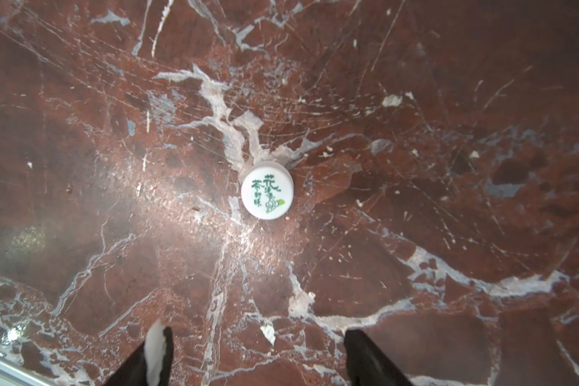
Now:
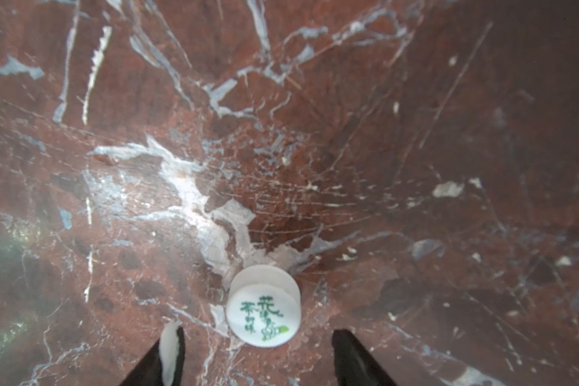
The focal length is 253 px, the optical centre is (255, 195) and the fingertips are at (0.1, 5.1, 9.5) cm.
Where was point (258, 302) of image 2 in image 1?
[264, 179]
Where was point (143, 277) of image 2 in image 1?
[181, 174]
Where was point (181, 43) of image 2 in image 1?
[219, 1]
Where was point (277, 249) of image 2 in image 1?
[278, 149]
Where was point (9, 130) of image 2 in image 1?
[101, 61]
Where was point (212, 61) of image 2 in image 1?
[239, 13]
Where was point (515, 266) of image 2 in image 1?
[442, 159]
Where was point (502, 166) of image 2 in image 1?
[425, 83]
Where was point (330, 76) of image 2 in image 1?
[313, 22]
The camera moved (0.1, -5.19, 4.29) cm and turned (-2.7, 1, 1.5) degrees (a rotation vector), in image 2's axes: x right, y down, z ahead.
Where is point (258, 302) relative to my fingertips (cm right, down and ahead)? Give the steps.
In image 1: (264, 179)
Lens distortion: small
With the camera's turn undone = (264, 179) rotated by (2.7, -1, -1.5) degrees = (259, 167)
Parallax in y = 167 − 302 = -135 px
Pixels from centre = 167 − 195 = -28 px
Depth = (focal length × move down − pixels from centre × move ahead) / parallax = (253 × (-5.19) − (-28) × 4.29) / (-135) = (-1313.07 − (-120.12)) / (-135) = -1192.95 / (-135) = 8.8 cm
Right of the camera ≈ 0.1 cm
Down from the camera ≈ 3.5 cm
From the fingertips = (right, down, depth) − fingertips = (0.1, 3.5, 8.8) − (0.1, 5.1, 9.5) = (0.0, -1.6, -0.7) cm
Between the fingers? maybe
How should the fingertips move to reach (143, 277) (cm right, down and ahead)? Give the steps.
In image 1: (181, 174)
Lens distortion: small
With the camera's turn undone = (181, 174) rotated by (2.7, -1, -1.5) degrees = (175, 164)
Parallax in y = 164 − 277 = -113 px
Pixels from centre = 164 − 195 = -31 px
Depth = (focal length × move down − pixels from centre × move ahead) / parallax = (253 × (-5.19) − (-31) × 4.29) / (-113) = (-1313.07 − (-132.99)) / (-113) = -1180.08 / (-113) = 10.4 cm
Right of the camera ≈ -4.6 cm
Down from the camera ≈ 3.1 cm
From the fingertips = (right, down, depth) − fingertips = (-4.6, 3.1, 10.4) − (0.1, 5.1, 9.5) = (-4.7, -2.0, 0.9) cm
Between the fingers? no
